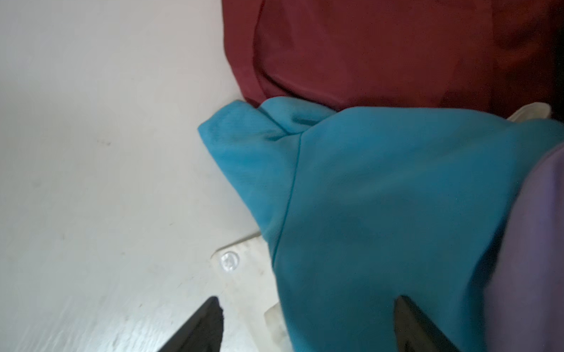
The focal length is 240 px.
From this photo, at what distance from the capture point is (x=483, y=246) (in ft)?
0.297

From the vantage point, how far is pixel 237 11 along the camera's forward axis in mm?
143

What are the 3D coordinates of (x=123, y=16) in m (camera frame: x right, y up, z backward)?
(-0.103, 0.098, -0.168)

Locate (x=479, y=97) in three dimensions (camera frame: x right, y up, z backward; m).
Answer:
(0.129, 0.048, -0.143)

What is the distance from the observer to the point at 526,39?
15.6 centimetres

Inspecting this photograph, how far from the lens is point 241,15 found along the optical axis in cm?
14.2

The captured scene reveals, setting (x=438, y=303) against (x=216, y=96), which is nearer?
(x=438, y=303)

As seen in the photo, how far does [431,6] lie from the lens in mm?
149

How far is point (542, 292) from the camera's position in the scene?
7.8 centimetres

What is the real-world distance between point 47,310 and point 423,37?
27.5 centimetres

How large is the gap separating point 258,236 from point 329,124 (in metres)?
0.077

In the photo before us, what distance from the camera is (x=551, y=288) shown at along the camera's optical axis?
77mm

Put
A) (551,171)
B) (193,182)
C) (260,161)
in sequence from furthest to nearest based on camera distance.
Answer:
(193,182), (260,161), (551,171)

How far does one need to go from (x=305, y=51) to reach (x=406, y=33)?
0.068m

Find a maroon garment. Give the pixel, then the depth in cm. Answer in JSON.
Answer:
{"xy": [366, 40], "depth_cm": 14.6}

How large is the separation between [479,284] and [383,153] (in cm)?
6.5

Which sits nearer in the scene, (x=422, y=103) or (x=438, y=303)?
(x=438, y=303)

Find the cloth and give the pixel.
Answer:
[385,206]

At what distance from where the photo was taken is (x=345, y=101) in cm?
14.3
